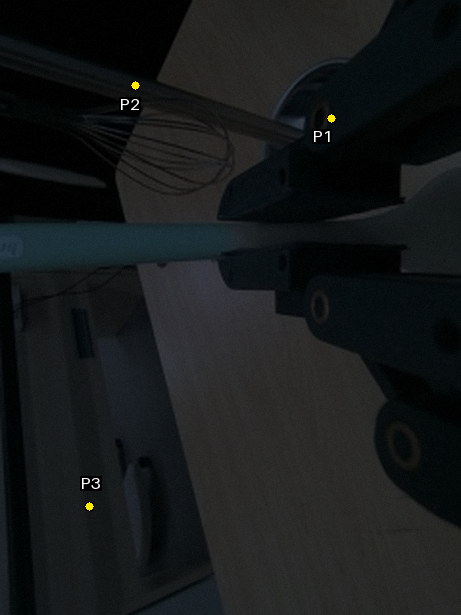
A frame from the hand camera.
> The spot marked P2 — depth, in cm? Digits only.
25.5
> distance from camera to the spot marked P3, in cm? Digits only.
131.7
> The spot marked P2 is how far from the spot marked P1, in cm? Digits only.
23.2
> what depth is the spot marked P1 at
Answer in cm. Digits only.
6.6
